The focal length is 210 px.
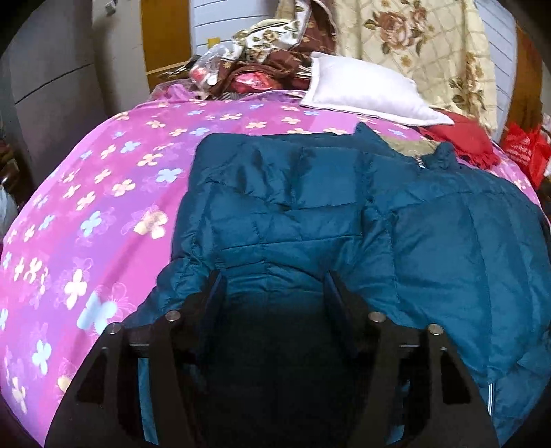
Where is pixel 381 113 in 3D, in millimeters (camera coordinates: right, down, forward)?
(287, -298, 455)

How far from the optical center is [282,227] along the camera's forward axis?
0.441 ft

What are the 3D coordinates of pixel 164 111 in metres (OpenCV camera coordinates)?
(-0.300, -0.317, 0.474)

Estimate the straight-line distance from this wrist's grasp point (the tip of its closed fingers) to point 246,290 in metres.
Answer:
0.017

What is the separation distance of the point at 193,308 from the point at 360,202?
13.3 centimetres

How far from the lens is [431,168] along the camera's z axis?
225 millimetres

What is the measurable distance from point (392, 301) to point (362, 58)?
88.7 centimetres

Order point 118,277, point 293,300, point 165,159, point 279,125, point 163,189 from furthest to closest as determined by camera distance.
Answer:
point 279,125
point 165,159
point 163,189
point 118,277
point 293,300

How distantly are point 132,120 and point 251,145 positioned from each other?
447 mm

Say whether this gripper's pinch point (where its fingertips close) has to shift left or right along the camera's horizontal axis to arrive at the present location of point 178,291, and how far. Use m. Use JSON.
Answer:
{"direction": "left", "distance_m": 0.053}

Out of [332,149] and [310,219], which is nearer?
[310,219]

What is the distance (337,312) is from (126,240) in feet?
0.659

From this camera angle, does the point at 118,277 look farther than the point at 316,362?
Yes

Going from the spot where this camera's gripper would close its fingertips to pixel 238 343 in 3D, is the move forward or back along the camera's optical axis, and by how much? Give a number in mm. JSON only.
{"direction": "back", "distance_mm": 37}

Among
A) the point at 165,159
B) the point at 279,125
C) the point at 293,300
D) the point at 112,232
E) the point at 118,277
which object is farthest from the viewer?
the point at 279,125

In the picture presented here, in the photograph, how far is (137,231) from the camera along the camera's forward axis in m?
0.185

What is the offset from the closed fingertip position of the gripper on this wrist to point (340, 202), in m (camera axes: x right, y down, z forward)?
(0.050, -0.052, 0.021)

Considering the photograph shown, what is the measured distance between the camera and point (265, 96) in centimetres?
58.3

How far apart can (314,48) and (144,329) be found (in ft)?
3.004

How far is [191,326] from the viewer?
0.229 feet

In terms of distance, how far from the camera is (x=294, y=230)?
0.134 meters

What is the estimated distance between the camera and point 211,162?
176 mm

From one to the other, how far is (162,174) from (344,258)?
10.04 inches

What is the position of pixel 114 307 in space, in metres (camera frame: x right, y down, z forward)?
(-0.130, 0.067, 0.129)

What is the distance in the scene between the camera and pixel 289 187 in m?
0.158

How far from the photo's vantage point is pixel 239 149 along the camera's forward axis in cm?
18.9

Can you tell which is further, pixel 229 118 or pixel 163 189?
pixel 229 118
